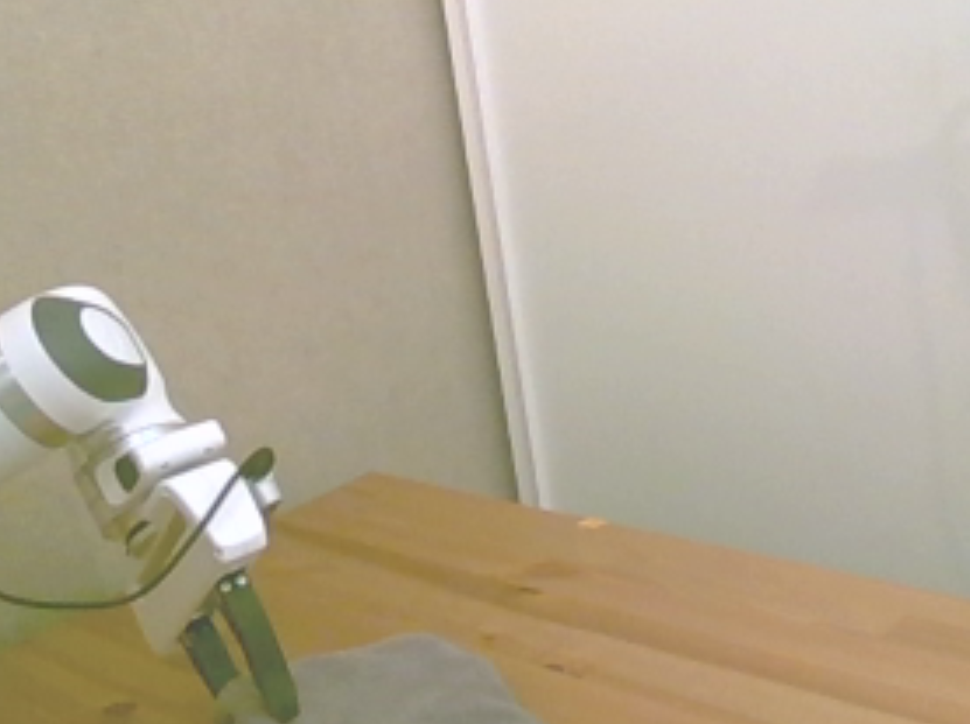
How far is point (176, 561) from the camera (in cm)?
94.7
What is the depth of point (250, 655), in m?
0.914
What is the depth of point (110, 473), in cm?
94.6
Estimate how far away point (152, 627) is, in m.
1.013
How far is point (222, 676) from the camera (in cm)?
98.0
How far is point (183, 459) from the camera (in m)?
0.924
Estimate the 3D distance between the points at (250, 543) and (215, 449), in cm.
7.6
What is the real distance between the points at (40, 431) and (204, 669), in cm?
21.0
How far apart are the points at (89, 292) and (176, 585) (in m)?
0.224
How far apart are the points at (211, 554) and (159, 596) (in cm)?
11.6
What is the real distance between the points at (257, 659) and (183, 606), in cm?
8.1
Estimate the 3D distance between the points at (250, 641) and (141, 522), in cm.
11.9
